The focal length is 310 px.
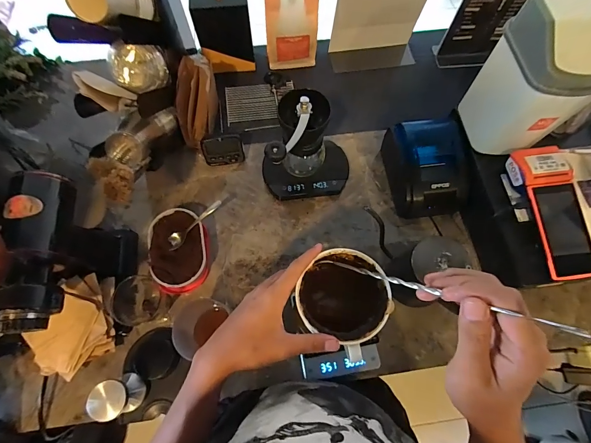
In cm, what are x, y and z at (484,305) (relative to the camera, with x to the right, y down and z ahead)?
(13.7, 6.1, 22.8)

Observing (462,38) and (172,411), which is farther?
(462,38)

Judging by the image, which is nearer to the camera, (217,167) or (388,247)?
(388,247)

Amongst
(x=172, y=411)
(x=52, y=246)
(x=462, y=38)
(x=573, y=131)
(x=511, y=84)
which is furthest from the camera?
(x=462, y=38)

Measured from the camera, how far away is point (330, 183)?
2.116ft

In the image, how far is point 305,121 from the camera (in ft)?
1.567

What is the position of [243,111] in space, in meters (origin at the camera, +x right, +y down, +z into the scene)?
(-0.112, -0.238, 0.679)

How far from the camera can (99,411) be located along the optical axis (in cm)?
45.0

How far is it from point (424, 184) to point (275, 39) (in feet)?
1.522

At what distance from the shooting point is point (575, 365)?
1.915 ft

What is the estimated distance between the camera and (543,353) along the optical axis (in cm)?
21.5

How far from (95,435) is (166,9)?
52.74 inches

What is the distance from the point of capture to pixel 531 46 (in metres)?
0.421

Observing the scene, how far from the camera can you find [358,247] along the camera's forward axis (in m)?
0.626

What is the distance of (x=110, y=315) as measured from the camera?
0.525 meters

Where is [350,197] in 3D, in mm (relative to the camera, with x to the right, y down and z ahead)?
(117, -50, 659)

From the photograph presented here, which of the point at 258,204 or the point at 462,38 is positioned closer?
the point at 258,204

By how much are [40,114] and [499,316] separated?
1.014m

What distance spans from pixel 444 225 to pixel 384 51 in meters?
0.472

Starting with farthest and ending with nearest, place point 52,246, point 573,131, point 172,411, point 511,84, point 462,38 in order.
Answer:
1. point 462,38
2. point 573,131
3. point 511,84
4. point 52,246
5. point 172,411

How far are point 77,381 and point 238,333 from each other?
38.0 cm

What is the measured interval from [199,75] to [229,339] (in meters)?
0.516

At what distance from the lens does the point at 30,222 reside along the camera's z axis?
0.429 m
